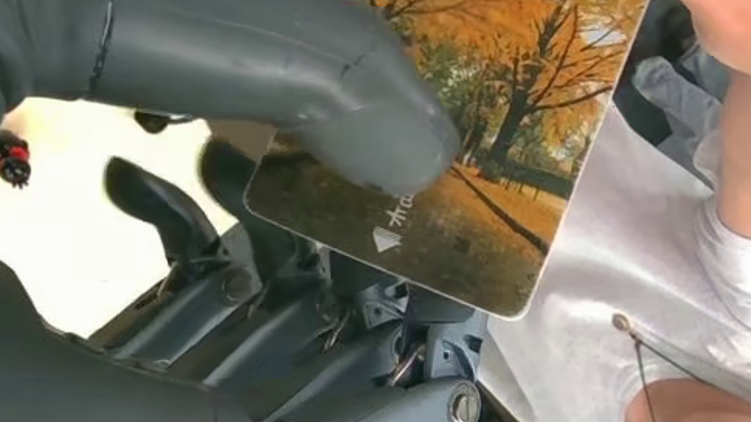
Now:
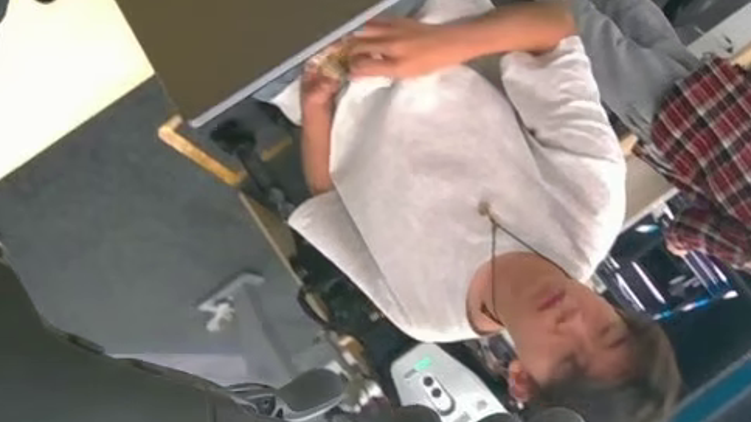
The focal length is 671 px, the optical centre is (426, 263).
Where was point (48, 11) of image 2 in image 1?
[161, 142]
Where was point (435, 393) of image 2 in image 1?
out of view
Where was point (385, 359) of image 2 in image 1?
out of view
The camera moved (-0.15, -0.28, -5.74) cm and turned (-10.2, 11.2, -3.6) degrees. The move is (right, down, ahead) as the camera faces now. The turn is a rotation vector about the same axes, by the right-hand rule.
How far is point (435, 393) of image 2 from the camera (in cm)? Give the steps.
Match in image 1: out of view, so can't triangulate
Estimated depth ≈ 194.7 cm
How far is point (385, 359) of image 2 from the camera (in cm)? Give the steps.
Match in image 1: out of view, so can't triangulate
Estimated depth ≈ 202.3 cm
